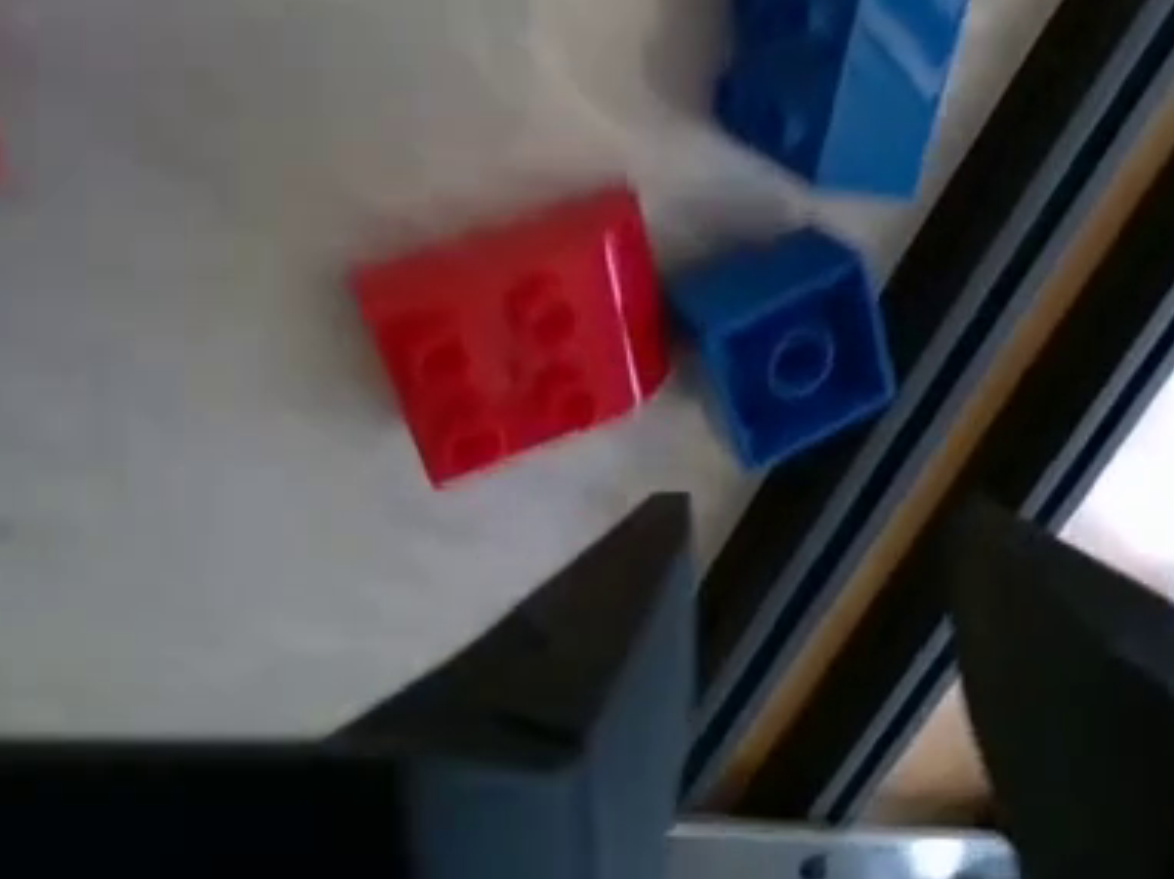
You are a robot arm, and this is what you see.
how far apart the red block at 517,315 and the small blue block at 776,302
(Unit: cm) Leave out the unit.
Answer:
4.2
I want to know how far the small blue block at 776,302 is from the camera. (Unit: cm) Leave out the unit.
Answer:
16.5
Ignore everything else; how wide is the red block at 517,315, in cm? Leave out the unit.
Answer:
4.6
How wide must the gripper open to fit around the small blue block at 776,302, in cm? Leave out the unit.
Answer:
3.3
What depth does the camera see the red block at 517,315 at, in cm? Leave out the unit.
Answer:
15.0
